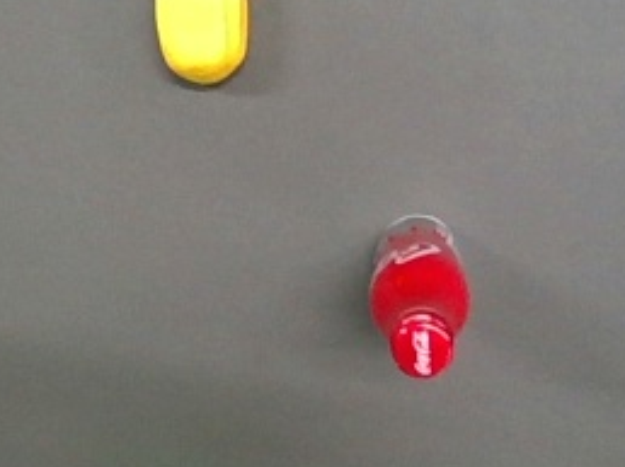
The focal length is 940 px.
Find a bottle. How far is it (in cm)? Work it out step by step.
Pixel: (420, 298)
Endpoints: (371, 297), (468, 297)
Apparent span = 468 - 371 = 97 px
Physical span ~ 4.8 cm
Distance = focal length * physical span / apparent span = 940 * 4.8 / 97 = 46.5 cm
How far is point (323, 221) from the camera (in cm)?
58.4
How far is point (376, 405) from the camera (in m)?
0.608
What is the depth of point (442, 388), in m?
0.602
